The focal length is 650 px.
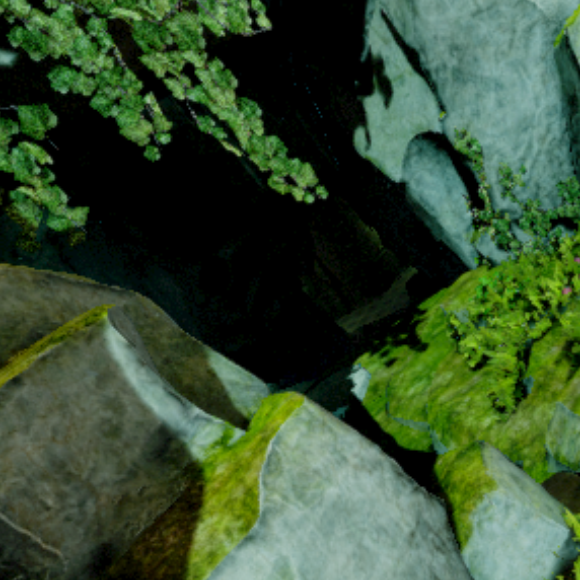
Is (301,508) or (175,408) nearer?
(301,508)

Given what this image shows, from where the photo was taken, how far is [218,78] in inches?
228

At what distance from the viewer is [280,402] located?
4.03 metres

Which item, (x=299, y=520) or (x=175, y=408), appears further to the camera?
(x=175, y=408)

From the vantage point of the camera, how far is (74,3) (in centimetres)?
535

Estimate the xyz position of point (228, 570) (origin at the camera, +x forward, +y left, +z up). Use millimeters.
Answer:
(2988, 285, -1340)

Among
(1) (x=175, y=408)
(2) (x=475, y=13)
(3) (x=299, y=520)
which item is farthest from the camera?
(2) (x=475, y=13)

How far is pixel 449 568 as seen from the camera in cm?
395

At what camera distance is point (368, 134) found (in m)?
10.6

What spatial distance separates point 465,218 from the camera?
10388 millimetres

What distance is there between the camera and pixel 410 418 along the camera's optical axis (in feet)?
31.9

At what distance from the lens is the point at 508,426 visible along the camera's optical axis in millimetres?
7120

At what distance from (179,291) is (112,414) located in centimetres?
2413

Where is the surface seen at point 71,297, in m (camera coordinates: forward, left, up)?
(4.98, 1.50, -0.10)

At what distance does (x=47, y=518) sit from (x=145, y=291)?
24.5 m

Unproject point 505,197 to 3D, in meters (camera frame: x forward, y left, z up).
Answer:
(8.95, -3.04, 1.24)

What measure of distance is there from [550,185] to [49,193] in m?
6.20

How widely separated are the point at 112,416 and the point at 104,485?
392 millimetres

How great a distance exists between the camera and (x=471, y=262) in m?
10.5

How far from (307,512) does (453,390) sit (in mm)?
6087

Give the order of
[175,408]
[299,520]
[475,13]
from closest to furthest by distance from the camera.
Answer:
[299,520] < [175,408] < [475,13]

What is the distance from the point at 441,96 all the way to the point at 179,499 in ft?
23.2
